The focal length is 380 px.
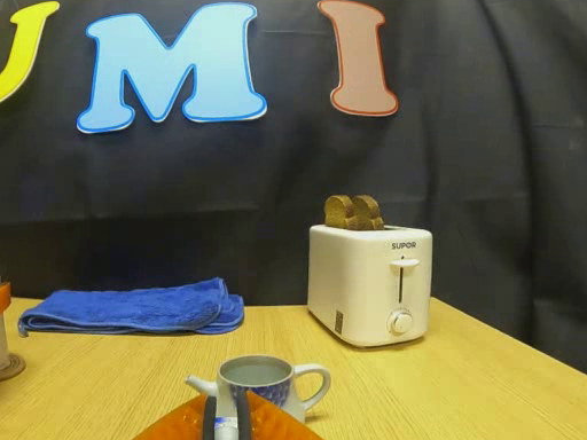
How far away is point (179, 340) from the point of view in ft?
1.505

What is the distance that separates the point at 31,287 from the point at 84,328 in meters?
0.247

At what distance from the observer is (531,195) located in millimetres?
623

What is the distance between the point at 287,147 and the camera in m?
0.640

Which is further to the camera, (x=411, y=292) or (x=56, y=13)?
(x=56, y=13)

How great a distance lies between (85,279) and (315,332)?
43.3 centimetres

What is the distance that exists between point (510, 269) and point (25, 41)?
3.633 ft

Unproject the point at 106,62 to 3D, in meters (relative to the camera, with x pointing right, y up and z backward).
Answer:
(-0.338, 0.351, -0.574)

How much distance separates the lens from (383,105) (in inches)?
27.08

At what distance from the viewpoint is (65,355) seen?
1.198 feet

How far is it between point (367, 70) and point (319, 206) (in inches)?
13.23

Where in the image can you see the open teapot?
(263, 385)

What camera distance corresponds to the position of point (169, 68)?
599mm

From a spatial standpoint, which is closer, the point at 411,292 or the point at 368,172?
the point at 411,292

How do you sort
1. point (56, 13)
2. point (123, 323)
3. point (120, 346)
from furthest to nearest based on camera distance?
point (56, 13), point (123, 323), point (120, 346)

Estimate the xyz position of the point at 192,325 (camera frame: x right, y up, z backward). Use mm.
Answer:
(-141, -172, -488)

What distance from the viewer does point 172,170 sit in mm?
602

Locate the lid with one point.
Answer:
[227,438]

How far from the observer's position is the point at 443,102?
713 mm
